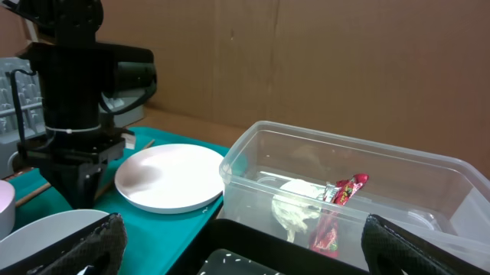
Q: In the wrist-mounted camera's picture, how far above or below the tool's aim does the teal plastic tray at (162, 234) appear in centimetres? Answer in a sentence.
A: On the wrist cam picture, the teal plastic tray is away from where the fingers aim, vertically, by 17.4 cm down.
Q: In gripper-forward terms, how far away is the teal plastic tray from the tips in centimetres? Answer in a sentence.
A: Along the gripper's pointing direction, the teal plastic tray lies ahead of the fingertips by 16.4 cm.
Q: lateral offset of the teal plastic tray from the gripper fingers in centimetres? Answer in a sentence.
A: The sideways correction needed to align the end effector with the teal plastic tray is 10.4 cm to the left.
Q: Relative to my fingertips, how far to the side is the grey lattice plastic dish rack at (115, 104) in centimetres? Answer in a sentence.
A: For the fingers to line up with the grey lattice plastic dish rack, the hand should shift 16.4 cm to the left.
